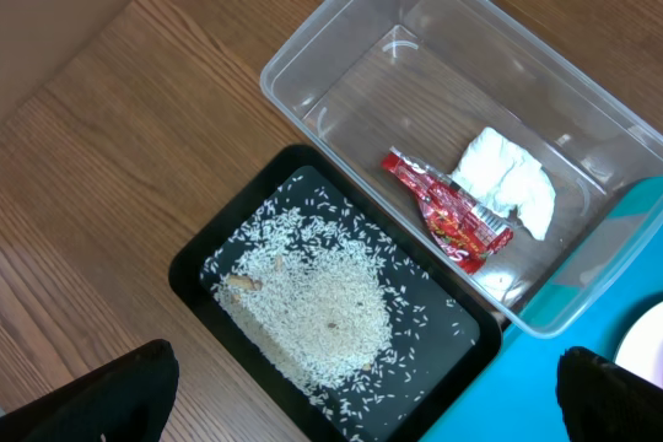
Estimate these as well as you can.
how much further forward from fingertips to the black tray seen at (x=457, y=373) Approx. 0.205 m
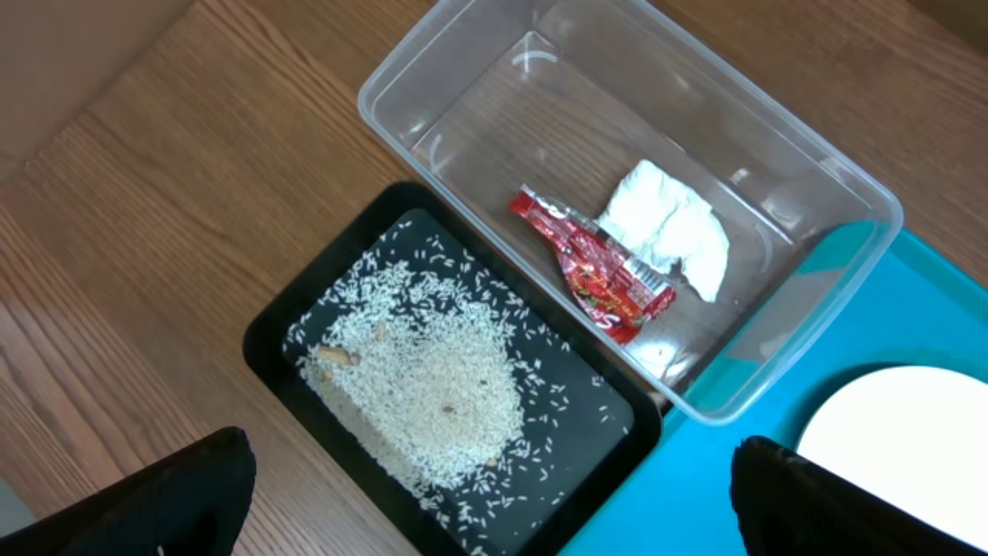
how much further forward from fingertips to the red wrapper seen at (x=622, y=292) Approx. 0.251 m
